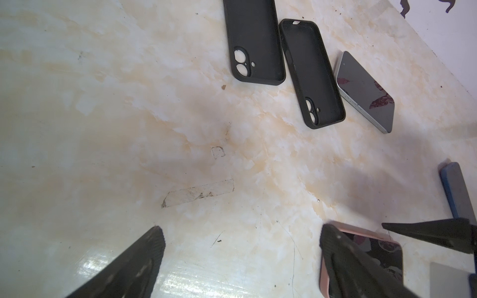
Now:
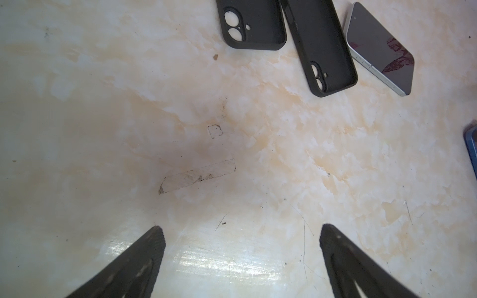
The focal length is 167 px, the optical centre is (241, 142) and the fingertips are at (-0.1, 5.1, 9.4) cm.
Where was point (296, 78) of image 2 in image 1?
[292, 110]
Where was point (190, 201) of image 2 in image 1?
[189, 216]
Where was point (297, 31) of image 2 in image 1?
[295, 71]
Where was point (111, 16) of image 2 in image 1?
[137, 46]
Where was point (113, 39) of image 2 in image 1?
[137, 65]
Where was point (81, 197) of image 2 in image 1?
[89, 205]
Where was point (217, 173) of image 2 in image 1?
[216, 191]
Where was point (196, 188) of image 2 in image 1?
[196, 204]
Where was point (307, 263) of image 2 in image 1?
[295, 286]
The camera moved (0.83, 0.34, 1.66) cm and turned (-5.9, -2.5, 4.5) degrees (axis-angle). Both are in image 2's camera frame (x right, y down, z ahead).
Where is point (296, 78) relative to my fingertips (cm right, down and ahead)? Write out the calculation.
In image 1: (292, 110)
Lens distortion: small
Without the rotation = (292, 110) rotated by (5.9, 2.5, -4.5) degrees = (298, 87)
Shift in y = 87 - 78 = 9 px, too small to triangulate
Estimated depth ≈ 19.7 cm
Right of the camera ≈ 6.5 cm
Down from the camera ≈ -7.0 cm
From the fingertips = (right, down, depth) - fingertips = (6.5, -7.0, 19.7) - (-0.1, 5.1, 9.4) = (6.6, -12.1, 10.3) cm
Between the fingers? no
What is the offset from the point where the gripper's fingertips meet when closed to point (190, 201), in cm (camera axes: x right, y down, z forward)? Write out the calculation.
In image 1: (189, 216)
Lens distortion: small, but non-square pixels can throw off triangulation
Estimated depth ≈ 14.5 cm
Right of the camera ≈ -4.4 cm
Down from the camera ≈ 4.8 cm
From the fingertips = (right, down, depth) - fingertips = (-4.4, 4.8, 14.5) - (-0.1, 5.1, 9.4) = (-4.3, -0.3, 5.1) cm
Between the fingers? no
